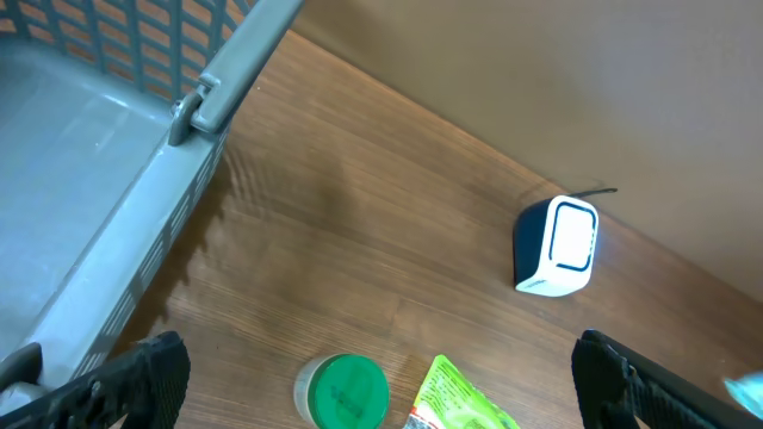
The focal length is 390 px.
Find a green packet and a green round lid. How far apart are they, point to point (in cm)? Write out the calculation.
Green packet: pixel (451, 405), depth ≈ 41.4 cm
Green round lid: pixel (348, 393), depth ≈ 31.9 cm
Difference in the image plane ≈ 11.7 cm
Depth difference = 41.4 − 31.9 = 9.5 cm
Distance = √(difference in the image plane² + depth difference²) = √(11.7² + 9.5²) = 15.1 cm
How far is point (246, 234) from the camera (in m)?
0.411
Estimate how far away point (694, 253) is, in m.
0.684
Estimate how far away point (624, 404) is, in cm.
7.6
